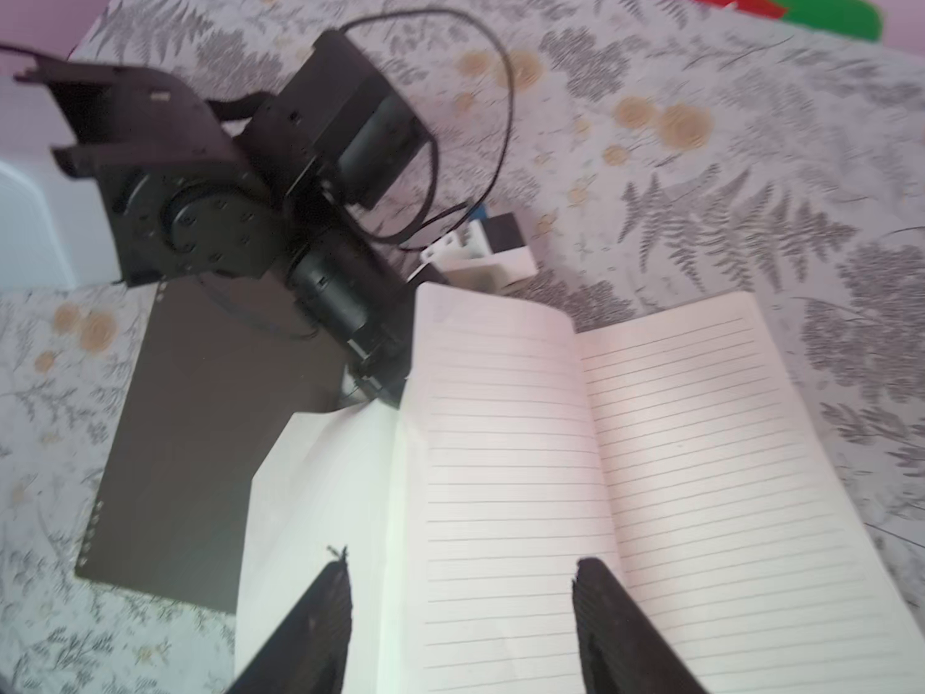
Prompt: depth from camera for the cream notebook at pixel (709,468)
Response: approximately 27.6 cm

